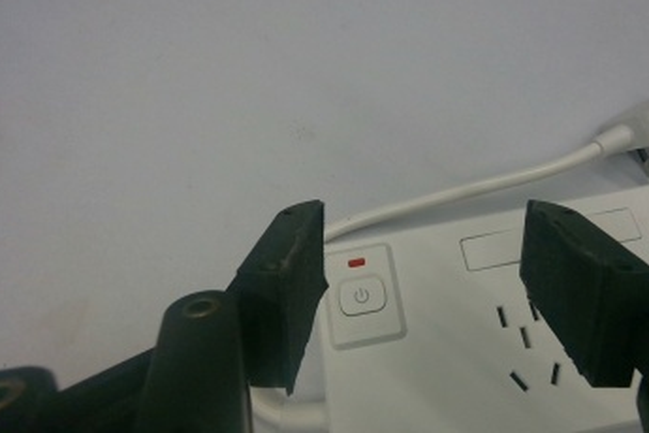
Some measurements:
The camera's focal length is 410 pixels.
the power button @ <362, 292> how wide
1.3 cm

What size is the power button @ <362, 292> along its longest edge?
1.8 cm

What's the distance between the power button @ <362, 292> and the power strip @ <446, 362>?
4.1 cm

